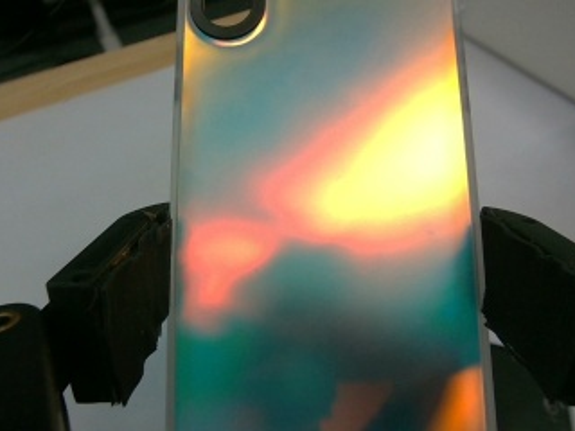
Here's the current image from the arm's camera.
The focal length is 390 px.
- Depth of the case at pixel (324, 216) from the viewer, in meters?
= 0.082
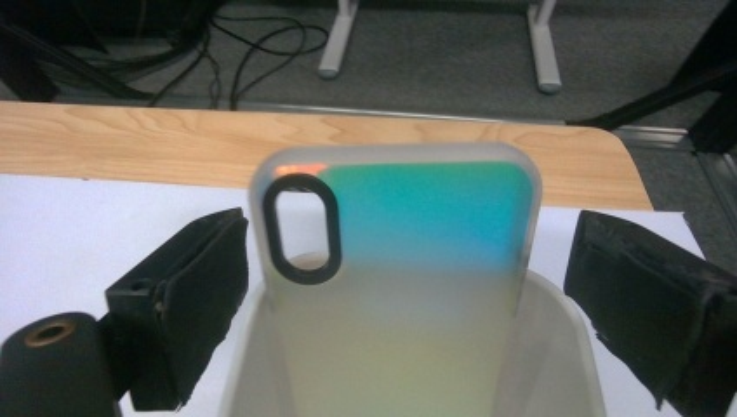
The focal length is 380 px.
- Depth of the translucent teal-to-yellow phone case at pixel (400, 252) from the viewer, in meters?
= 0.103
